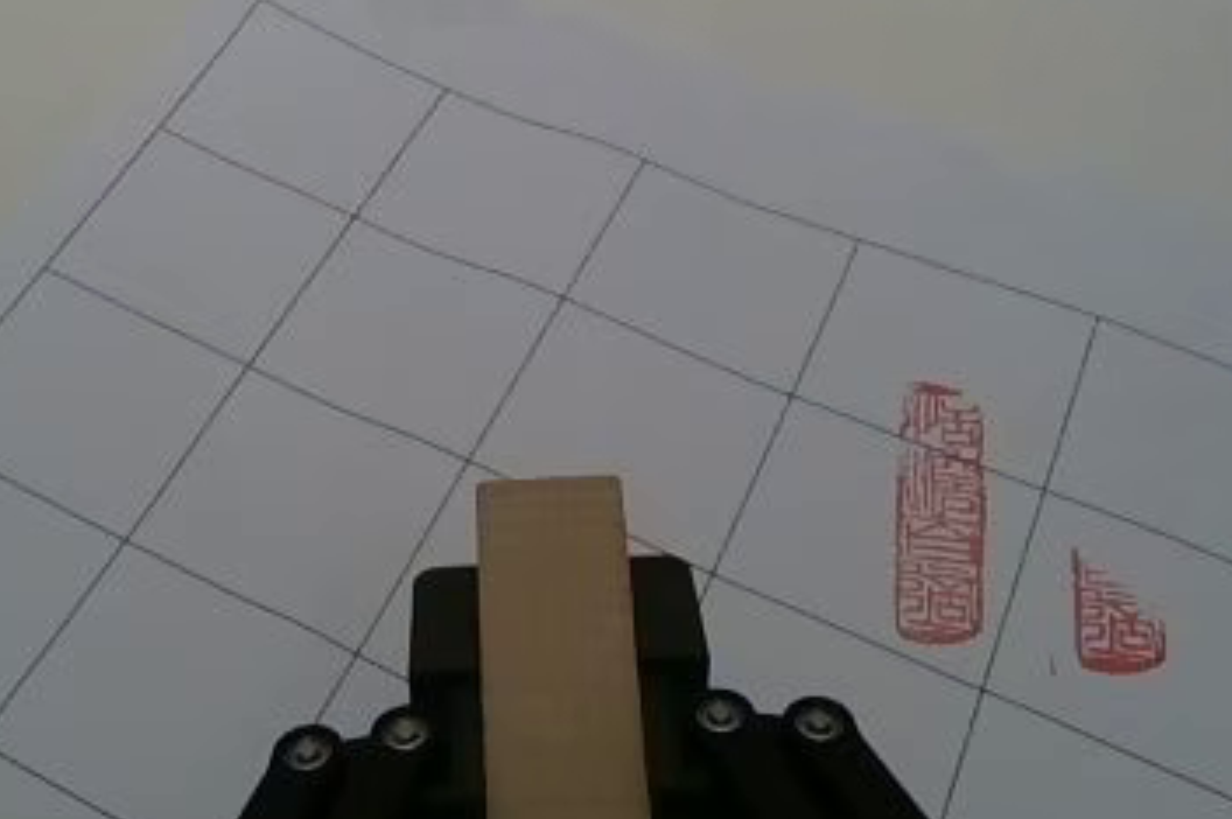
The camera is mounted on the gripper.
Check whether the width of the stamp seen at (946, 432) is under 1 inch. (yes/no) yes
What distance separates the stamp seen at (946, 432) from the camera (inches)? 8 inches
